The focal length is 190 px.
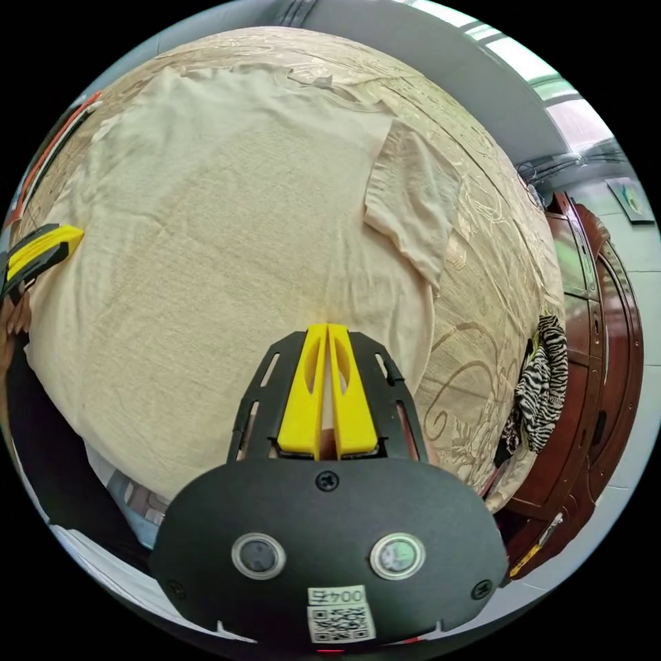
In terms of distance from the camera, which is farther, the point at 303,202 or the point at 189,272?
the point at 303,202

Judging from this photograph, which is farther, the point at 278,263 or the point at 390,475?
the point at 278,263

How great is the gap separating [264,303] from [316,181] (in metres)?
0.151

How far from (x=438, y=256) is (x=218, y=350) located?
0.944 ft

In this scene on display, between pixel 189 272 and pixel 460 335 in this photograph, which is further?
pixel 460 335

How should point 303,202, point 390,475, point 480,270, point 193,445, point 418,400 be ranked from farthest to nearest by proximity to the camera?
point 480,270
point 418,400
point 303,202
point 193,445
point 390,475

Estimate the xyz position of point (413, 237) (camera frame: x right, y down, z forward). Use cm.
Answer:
(10.7, -13.3, 22.2)

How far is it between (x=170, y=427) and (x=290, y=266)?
0.616ft

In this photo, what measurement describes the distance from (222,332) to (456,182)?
0.466 metres

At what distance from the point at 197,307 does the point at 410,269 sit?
23.3 centimetres

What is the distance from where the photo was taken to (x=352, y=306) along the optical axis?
0.630ft

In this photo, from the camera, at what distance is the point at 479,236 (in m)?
0.302

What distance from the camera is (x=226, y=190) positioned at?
0.460 feet

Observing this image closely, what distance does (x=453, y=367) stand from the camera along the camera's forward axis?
263mm

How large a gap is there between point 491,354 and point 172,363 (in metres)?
0.501

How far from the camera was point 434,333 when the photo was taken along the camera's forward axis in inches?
9.59

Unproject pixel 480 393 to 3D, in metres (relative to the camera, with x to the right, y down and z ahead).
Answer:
(0.292, 0.110, 0.304)

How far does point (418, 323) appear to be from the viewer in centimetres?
21.7

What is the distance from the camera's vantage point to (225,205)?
14.2cm

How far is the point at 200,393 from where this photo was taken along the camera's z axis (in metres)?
0.138

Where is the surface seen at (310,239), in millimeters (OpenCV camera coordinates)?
(-22, -97, 176)

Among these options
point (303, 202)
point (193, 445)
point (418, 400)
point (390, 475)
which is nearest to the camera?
point (390, 475)

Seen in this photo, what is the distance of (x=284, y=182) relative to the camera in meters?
0.162
